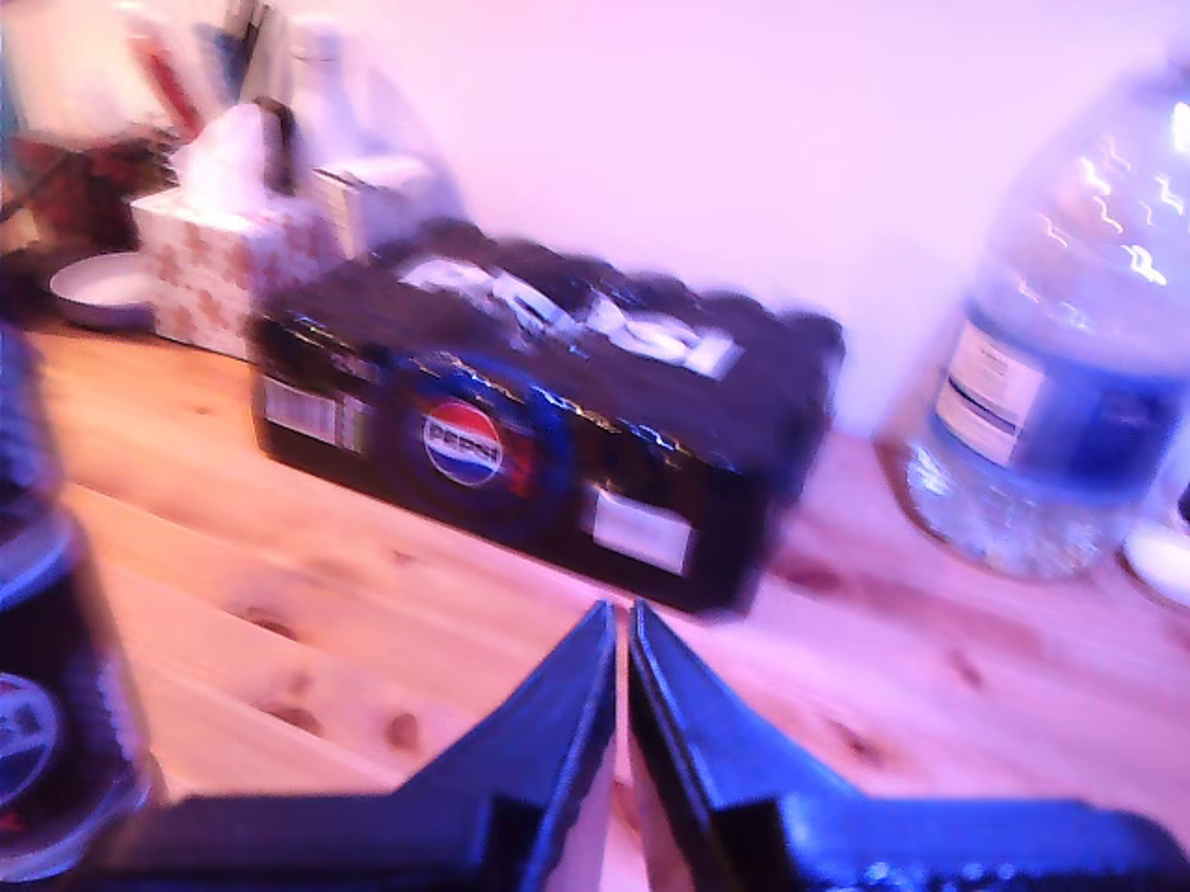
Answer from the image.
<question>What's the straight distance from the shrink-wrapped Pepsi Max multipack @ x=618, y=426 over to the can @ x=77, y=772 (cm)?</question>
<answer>About 31.6 centimeters.</answer>
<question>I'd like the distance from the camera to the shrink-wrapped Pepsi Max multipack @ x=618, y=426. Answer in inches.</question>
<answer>The depth is 19.6 inches.</answer>
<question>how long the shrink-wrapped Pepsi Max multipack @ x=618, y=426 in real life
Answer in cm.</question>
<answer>It's 38.5 centimeters long.</answer>
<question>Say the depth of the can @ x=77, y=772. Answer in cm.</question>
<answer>It's about 25.0 centimeters away.</answer>
